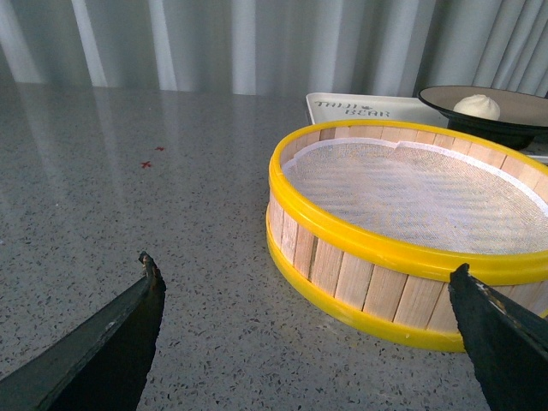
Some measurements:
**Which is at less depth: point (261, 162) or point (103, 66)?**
point (261, 162)

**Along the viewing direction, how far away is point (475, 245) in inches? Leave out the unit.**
9.5

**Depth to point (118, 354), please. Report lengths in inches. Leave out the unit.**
2.9

